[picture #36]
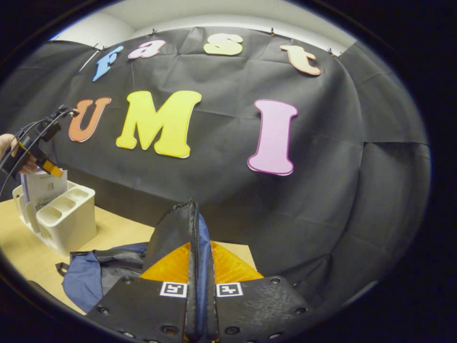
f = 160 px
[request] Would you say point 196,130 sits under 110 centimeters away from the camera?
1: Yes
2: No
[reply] 1
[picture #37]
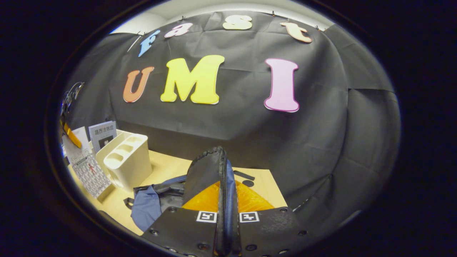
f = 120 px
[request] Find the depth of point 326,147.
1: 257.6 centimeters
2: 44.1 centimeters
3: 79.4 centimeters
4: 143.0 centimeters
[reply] 2
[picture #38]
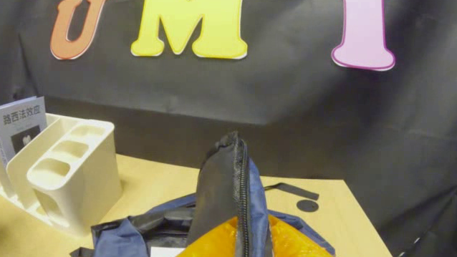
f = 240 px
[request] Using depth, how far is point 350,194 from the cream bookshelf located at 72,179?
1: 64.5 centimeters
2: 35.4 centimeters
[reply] 1
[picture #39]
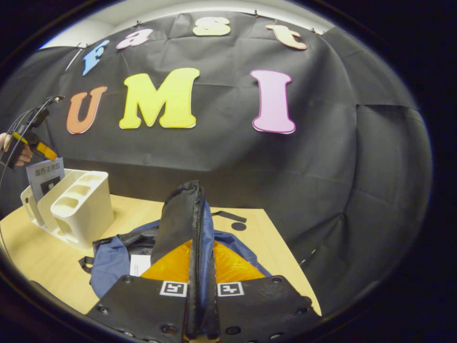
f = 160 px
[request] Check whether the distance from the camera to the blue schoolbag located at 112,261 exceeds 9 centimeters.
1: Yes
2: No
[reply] 1
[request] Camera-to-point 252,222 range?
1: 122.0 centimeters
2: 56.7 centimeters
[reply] 2
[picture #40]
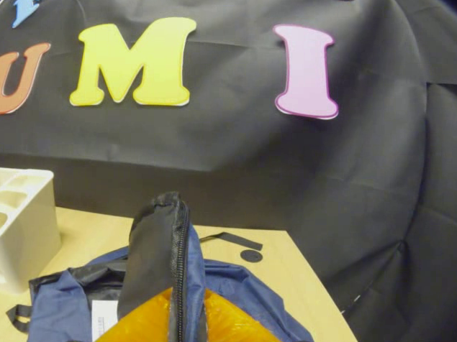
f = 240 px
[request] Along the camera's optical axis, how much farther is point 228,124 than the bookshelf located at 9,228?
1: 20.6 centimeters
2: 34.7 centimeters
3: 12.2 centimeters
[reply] 2
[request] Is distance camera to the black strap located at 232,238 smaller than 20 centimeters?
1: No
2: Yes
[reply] 1
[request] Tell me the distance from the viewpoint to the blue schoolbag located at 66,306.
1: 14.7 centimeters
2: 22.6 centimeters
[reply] 2
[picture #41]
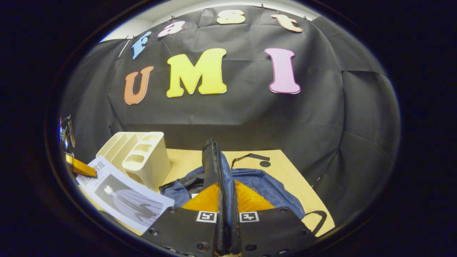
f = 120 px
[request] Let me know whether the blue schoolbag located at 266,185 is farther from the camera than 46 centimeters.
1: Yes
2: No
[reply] 2
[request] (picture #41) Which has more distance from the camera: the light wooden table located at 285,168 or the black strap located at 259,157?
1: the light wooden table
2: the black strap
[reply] 2
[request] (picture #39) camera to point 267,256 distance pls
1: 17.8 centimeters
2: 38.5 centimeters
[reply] 2
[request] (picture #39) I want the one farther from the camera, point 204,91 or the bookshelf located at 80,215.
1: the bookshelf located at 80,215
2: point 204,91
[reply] 2
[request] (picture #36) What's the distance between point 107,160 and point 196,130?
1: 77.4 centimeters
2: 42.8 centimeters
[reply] 2
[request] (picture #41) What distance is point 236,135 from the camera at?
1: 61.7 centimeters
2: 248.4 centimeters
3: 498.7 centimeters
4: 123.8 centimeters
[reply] 1
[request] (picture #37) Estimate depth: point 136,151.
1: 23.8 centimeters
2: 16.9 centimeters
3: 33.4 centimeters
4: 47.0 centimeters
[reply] 3
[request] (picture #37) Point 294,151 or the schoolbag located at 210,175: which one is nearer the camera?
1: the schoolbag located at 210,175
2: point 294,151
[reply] 1
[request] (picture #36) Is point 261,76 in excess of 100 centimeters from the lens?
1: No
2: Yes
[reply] 1
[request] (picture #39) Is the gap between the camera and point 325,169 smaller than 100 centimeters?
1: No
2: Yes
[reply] 2
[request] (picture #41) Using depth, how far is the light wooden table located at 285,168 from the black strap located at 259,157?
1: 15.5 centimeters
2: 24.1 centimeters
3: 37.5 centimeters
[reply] 1
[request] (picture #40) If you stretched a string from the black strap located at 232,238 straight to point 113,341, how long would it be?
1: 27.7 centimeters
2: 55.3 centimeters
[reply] 2
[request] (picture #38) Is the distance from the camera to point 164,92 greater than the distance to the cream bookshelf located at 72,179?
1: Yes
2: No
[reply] 1
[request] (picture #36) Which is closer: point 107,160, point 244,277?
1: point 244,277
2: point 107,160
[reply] 1
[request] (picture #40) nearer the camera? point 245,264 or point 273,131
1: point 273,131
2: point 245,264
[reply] 2
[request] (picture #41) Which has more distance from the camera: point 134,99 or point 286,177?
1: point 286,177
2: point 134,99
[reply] 2
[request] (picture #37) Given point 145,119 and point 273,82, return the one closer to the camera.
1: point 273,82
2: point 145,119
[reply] 1
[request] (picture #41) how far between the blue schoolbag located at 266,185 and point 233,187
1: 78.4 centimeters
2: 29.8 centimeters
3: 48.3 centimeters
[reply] 2
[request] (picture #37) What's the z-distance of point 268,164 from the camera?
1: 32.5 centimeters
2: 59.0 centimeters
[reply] 2
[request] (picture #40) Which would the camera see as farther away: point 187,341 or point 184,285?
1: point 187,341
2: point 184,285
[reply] 2
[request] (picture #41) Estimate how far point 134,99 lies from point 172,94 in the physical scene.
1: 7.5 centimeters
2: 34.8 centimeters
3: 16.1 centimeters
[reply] 2
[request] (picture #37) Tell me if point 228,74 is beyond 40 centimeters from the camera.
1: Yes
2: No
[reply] 1
